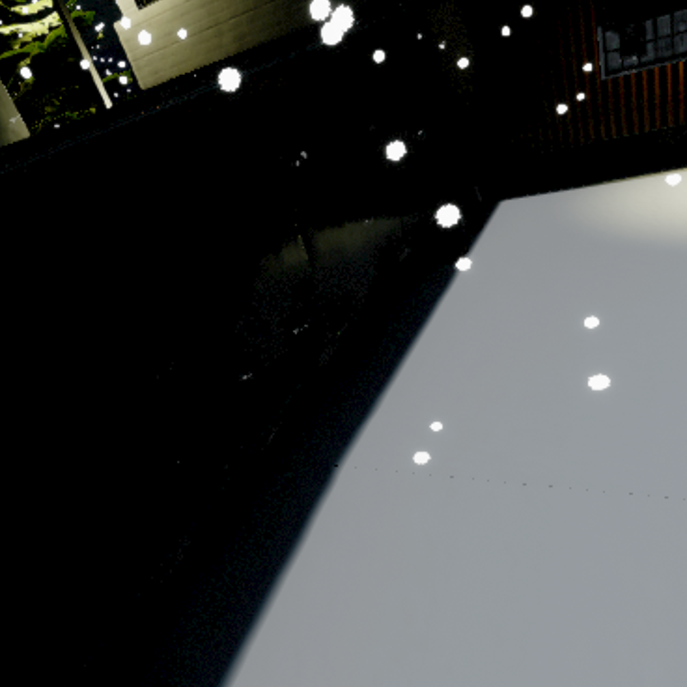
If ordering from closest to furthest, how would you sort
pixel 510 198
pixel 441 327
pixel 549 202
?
pixel 441 327 → pixel 549 202 → pixel 510 198

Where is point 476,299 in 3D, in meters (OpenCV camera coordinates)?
(1.81, -0.61, 8.77)

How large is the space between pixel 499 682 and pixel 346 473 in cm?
239

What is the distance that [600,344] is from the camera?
275 inches

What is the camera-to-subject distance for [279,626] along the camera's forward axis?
4.69 metres

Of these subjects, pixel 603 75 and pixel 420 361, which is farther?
pixel 603 75

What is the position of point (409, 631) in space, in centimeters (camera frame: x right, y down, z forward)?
(45, 209, 441)

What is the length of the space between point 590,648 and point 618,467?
5.49 ft

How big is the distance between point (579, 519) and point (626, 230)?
239 inches

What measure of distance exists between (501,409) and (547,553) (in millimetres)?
1864

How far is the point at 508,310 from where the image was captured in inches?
324

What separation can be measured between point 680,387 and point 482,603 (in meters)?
2.98

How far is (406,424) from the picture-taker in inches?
255

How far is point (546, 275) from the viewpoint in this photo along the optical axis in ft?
29.3

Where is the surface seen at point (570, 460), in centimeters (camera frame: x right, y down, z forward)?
(190, 101, 545)

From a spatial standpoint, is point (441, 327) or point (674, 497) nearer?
point (674, 497)

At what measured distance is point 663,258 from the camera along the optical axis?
8.48m

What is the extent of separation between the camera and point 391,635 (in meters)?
4.42

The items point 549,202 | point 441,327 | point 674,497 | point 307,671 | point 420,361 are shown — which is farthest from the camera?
point 549,202

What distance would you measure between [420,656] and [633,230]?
7.50m

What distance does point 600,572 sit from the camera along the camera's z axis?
4473 millimetres

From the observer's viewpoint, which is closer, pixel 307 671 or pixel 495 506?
pixel 307 671

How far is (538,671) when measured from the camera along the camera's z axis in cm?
399
